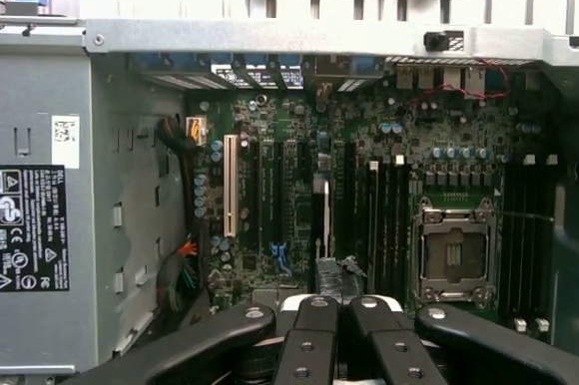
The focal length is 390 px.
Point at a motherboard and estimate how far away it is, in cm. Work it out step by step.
Pixel: (380, 178)
Opposite edges: (193, 208), (506, 191)
Size in the image = √((506 − 193)² + (208 − 191)²) = 313 px
True size ≈ 27.6 cm
Depth = focal length × true size / size in the image = 390 × 27.6 / 313 = 34.4 cm
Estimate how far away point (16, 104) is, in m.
0.189
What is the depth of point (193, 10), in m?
0.350
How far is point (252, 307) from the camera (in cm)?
10.5
